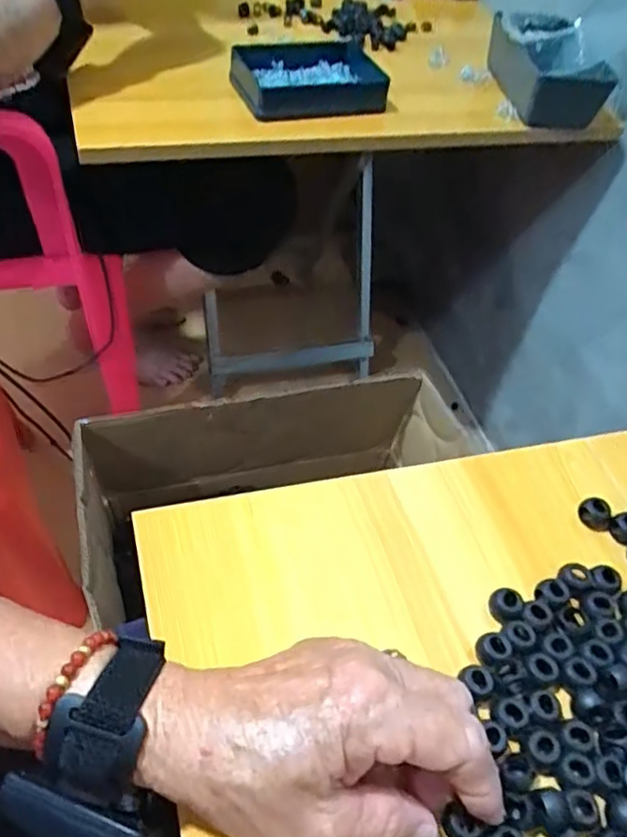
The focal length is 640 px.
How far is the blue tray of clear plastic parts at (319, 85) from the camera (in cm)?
67.5
